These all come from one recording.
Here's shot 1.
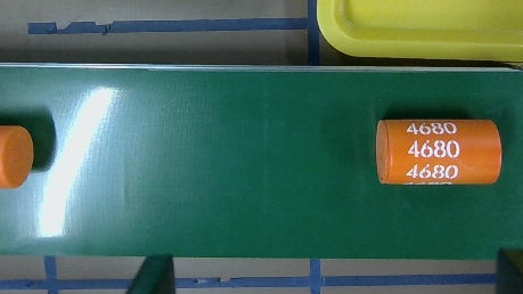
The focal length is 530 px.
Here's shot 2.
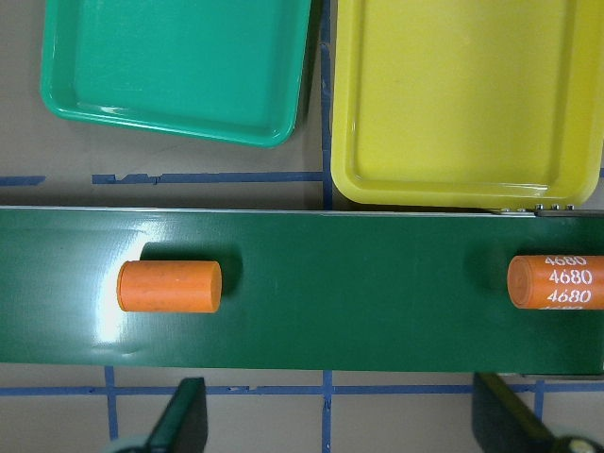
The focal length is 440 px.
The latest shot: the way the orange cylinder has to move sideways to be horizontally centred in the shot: right.
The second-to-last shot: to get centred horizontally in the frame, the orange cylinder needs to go left.
